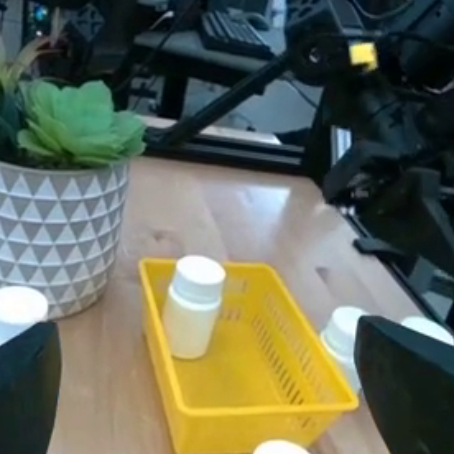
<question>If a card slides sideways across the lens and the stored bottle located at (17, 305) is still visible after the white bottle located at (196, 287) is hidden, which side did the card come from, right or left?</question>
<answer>Right.</answer>
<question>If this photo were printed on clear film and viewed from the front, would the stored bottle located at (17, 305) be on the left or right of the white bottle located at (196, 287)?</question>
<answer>Left.</answer>
